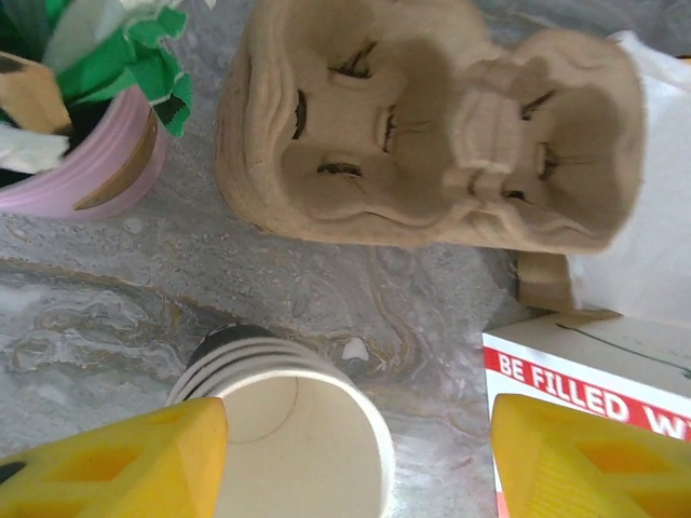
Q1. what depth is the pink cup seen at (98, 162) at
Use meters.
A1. Looks like 0.143 m.

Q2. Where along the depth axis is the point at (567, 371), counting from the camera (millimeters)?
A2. That's 284 mm.

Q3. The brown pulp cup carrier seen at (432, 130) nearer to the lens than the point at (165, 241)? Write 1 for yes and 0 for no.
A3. 1

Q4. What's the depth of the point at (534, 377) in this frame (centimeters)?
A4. Close to 31.5 cm.

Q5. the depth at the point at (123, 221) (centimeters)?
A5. Its depth is about 26.8 cm.

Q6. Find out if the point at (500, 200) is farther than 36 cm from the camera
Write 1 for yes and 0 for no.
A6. 0

